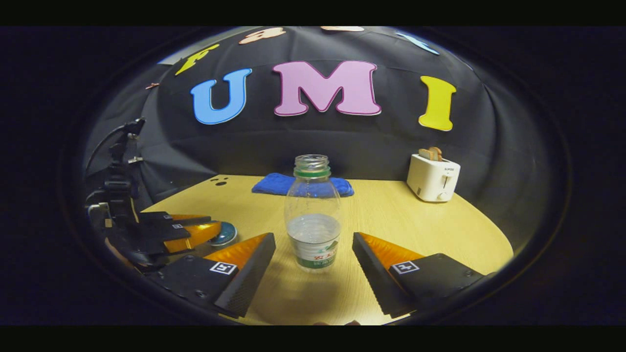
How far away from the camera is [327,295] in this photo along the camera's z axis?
162 mm

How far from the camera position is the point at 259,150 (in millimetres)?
583

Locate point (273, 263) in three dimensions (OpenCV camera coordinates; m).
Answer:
(-0.072, 0.156, 0.226)

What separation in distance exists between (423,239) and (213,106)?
3.054ft

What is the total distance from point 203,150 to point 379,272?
2.685 ft

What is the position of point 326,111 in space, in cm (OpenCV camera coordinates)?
(4.8, -30.5, 45.1)

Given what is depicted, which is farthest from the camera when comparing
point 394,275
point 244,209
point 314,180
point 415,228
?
point 244,209

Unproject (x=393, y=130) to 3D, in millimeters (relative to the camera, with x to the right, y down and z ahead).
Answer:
(301, -243, 451)

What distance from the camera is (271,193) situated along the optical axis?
49.7 centimetres

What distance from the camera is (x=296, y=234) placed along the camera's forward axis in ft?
0.525

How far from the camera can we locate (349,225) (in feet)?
1.115

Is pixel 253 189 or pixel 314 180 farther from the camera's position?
pixel 253 189

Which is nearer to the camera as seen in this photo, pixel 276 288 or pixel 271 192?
pixel 276 288

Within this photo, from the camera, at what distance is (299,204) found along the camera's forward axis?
0.153 m

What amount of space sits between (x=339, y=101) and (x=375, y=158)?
285 mm

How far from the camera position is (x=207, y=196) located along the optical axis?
490 millimetres

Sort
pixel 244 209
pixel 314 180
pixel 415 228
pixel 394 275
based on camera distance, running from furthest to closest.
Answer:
pixel 244 209, pixel 415 228, pixel 314 180, pixel 394 275

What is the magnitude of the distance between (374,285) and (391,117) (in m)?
0.562

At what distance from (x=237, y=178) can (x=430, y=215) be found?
0.803 meters

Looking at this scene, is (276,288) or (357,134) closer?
(276,288)

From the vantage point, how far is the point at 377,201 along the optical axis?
1.447ft

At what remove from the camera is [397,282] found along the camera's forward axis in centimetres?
5.4
